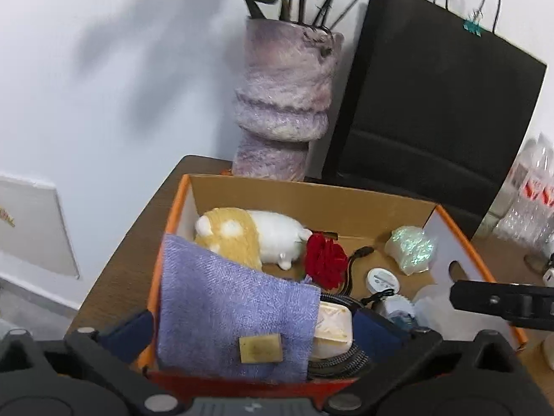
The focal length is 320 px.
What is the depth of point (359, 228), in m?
0.381
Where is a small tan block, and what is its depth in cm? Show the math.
Location: (260, 348)
Edges: (239, 351), (282, 348)
Apparent size = sqrt((282 - 239)^2 + (351 - 348)^2) = 43 px
Real size: about 3.0 cm
Distance from the camera = focal length * real size / apparent size = 320 * 3.0 / 43 = 22.3 cm
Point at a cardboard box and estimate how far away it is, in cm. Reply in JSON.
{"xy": [302, 200], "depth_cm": 35.3}
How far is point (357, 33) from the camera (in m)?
0.369
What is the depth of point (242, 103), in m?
0.366
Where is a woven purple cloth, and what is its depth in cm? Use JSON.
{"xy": [234, 306], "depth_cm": 23.9}
